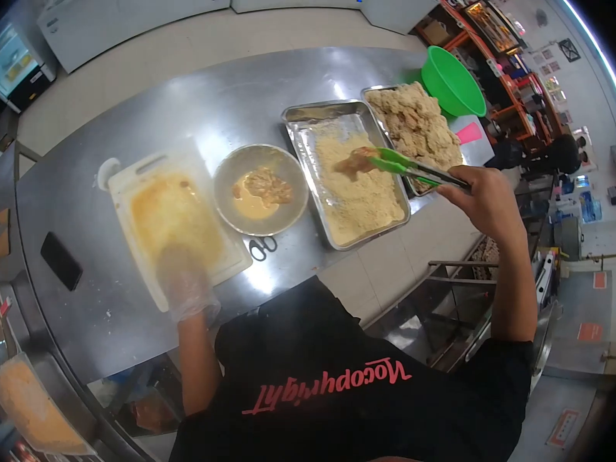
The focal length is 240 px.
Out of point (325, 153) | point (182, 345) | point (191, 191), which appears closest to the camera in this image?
point (182, 345)

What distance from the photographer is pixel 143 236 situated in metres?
0.43

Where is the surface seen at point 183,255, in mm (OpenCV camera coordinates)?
(-231, 45, 395)

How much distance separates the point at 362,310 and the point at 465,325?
1.15 m

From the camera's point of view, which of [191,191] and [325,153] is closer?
[191,191]

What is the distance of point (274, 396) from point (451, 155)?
732mm

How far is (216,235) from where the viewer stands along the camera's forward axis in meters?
0.49

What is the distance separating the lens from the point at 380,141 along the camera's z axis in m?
0.63

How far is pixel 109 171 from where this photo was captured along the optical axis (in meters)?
0.42

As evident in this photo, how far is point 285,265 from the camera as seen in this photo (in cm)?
55.3

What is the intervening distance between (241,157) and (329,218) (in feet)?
0.83

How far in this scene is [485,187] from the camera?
0.23m

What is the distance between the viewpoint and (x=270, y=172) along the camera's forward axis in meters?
0.53

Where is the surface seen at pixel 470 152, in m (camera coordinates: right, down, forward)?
(0.846, -0.410, 0.966)

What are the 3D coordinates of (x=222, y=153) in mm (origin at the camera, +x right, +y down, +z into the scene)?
(-205, -191, 529)

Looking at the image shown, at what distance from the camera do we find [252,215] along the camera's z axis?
1.655ft

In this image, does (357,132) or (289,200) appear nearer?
(289,200)

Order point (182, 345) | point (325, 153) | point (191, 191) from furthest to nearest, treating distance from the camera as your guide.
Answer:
1. point (325, 153)
2. point (191, 191)
3. point (182, 345)

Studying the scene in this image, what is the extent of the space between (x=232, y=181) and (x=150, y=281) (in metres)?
0.29

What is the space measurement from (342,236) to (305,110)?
361 millimetres

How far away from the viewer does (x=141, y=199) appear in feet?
1.43

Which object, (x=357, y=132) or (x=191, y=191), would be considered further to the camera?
(x=357, y=132)

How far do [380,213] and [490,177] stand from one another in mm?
396
